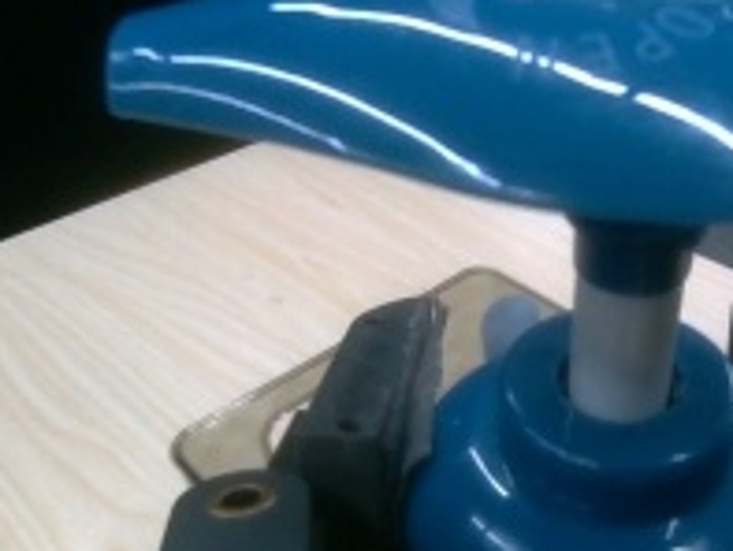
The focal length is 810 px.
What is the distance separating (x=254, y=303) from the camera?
0.490 meters

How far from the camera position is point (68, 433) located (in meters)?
0.417

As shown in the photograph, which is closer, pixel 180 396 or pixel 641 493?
pixel 641 493

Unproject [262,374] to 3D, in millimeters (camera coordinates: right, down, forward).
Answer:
(-52, 52, 436)

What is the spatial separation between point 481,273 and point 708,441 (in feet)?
0.963

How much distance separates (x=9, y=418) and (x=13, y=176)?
78.0cm

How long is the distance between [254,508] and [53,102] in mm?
1153

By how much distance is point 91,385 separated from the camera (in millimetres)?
445

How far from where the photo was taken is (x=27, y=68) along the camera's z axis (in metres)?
1.097

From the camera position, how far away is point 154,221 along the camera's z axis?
580 millimetres

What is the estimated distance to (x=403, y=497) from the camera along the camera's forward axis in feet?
0.251

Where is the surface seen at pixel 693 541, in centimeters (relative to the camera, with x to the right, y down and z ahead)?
(2.8, 2.3, 6.4)

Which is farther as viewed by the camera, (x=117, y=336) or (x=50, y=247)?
(x=50, y=247)

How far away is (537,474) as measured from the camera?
6.7 cm

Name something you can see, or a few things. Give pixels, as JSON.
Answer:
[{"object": "white stem", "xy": [619, 348]}, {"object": "clear brownish container", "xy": [247, 426]}]

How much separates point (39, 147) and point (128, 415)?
812mm

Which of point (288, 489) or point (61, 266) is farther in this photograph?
point (61, 266)

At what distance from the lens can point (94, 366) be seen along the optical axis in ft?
1.504
